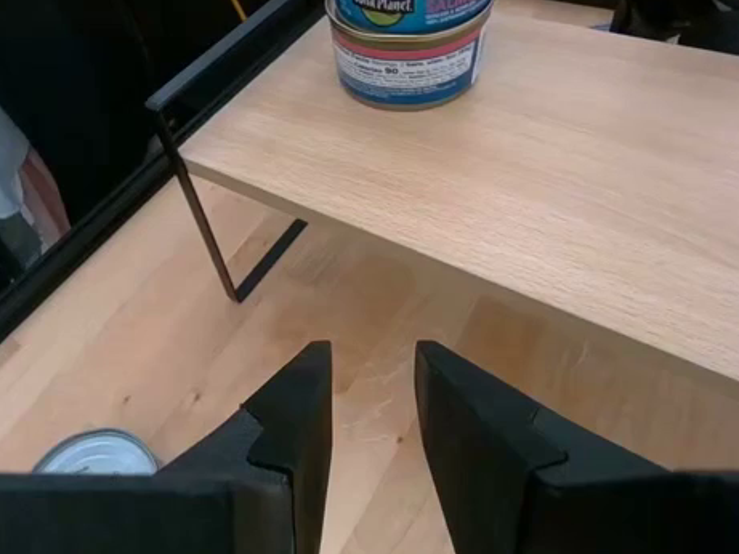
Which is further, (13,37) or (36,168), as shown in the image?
(36,168)

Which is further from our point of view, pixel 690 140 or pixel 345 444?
pixel 345 444

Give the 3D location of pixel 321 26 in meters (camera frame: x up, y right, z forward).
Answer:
(0.167, -0.033, 0.342)

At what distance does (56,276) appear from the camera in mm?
411

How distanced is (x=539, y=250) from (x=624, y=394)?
170 millimetres

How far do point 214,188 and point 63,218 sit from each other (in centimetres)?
117.0

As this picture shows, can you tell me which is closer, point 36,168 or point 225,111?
point 225,111

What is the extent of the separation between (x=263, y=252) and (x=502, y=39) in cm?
23.5

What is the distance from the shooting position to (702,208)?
9.34 inches

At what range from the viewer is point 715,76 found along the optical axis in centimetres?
28.8

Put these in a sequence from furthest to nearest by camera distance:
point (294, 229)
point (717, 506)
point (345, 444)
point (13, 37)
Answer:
1. point (13, 37)
2. point (294, 229)
3. point (345, 444)
4. point (717, 506)

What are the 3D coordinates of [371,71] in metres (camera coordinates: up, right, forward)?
(0.108, 0.000, 0.273)

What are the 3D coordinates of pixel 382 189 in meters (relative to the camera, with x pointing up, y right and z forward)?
(0.042, 0.005, 0.255)

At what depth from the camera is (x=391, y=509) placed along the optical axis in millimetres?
308

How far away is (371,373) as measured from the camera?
0.361 metres

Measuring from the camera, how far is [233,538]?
40 millimetres

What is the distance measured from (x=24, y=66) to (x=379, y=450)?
1308 mm

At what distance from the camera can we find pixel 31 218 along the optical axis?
132.7 centimetres

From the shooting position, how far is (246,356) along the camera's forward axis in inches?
14.62

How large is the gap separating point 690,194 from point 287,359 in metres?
0.255

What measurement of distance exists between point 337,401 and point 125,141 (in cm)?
148.8

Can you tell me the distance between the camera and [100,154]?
143.2cm

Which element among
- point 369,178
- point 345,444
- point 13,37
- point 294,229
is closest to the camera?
point 369,178
